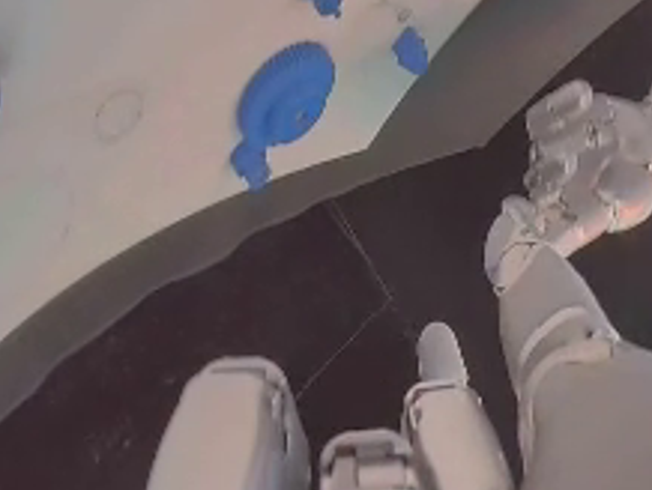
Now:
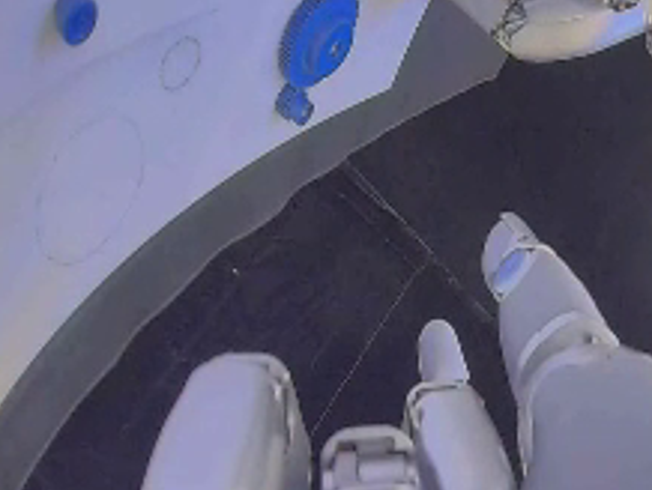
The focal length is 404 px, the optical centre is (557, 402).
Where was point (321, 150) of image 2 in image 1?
[278, 202]
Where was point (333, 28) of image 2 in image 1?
[303, 90]
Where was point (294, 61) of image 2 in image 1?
[254, 119]
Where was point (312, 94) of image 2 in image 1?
[271, 155]
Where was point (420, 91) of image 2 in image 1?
[398, 153]
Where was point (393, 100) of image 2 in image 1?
[367, 160]
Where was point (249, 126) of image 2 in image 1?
[196, 177]
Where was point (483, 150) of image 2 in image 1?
[457, 213]
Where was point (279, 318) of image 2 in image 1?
[225, 334]
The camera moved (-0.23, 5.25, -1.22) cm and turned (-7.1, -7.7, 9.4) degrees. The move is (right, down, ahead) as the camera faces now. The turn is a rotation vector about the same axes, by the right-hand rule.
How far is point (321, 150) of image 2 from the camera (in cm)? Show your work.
Match in image 1: (278, 202)
Lens distortion: too large to triangulate
Estimated depth ≈ 31.6 cm
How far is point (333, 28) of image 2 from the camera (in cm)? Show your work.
Match in image 1: (303, 90)
Lens distortion: too large to triangulate
Estimated depth ≈ 18.4 cm
